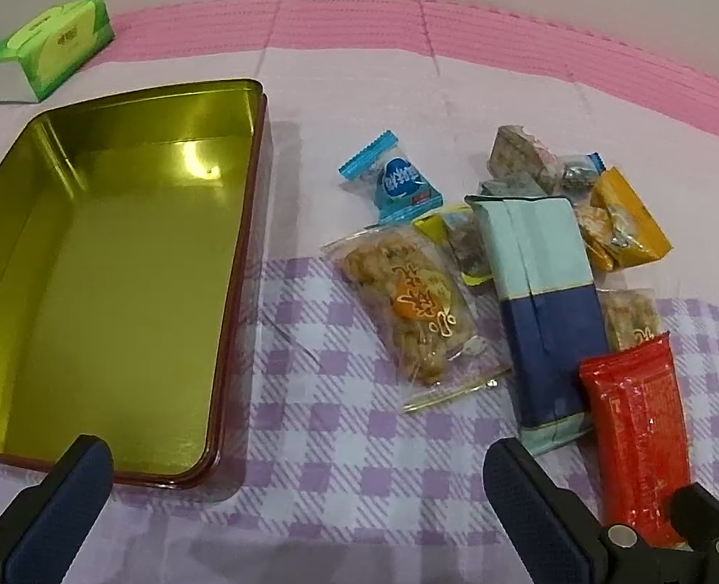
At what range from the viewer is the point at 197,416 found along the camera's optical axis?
0.19 meters

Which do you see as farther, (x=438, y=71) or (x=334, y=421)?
(x=438, y=71)

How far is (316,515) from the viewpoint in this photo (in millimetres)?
167

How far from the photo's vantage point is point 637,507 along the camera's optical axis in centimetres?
15.3

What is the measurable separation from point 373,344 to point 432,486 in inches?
2.84

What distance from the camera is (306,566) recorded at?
0.508 feet

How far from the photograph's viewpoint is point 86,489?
77 millimetres

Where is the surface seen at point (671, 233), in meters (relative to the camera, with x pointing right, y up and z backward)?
(0.235, 0.046, -0.271)

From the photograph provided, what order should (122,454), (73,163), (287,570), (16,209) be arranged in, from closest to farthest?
(287,570) < (122,454) < (16,209) < (73,163)

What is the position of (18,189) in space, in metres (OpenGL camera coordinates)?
(-0.226, 0.074, -0.228)

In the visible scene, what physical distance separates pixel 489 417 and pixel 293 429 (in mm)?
90

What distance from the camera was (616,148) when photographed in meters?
0.32

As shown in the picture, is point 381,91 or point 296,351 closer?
point 296,351

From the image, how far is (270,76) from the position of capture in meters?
0.34

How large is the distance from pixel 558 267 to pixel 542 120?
18.9cm

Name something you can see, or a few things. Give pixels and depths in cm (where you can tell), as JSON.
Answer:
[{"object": "blue candy", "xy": [394, 179], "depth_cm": 24.4}, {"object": "open gold-lined tin", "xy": [250, 226]}, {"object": "clear cracker pack", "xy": [412, 303]}, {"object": "green tissue pack", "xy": [50, 44], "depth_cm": 31.4}]

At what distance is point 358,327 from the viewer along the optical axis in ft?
0.71

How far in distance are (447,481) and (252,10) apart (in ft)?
1.61
